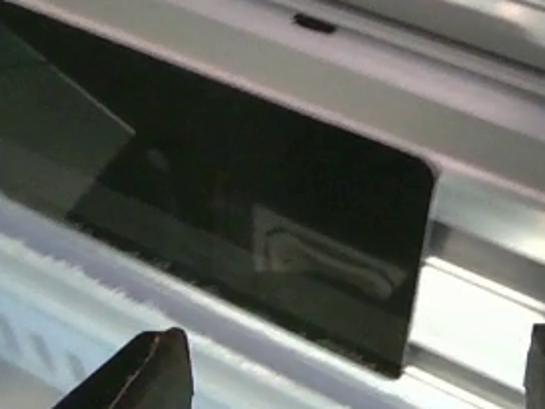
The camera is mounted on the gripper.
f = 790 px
The surface at x=156, y=218 and the surface at x=360, y=330 are 0.04 m apart.
From the lens, the surface at x=156, y=218 is about 0.13 m away.
Along the camera's viewing axis, the surface at x=532, y=390 is 0.10 m out.
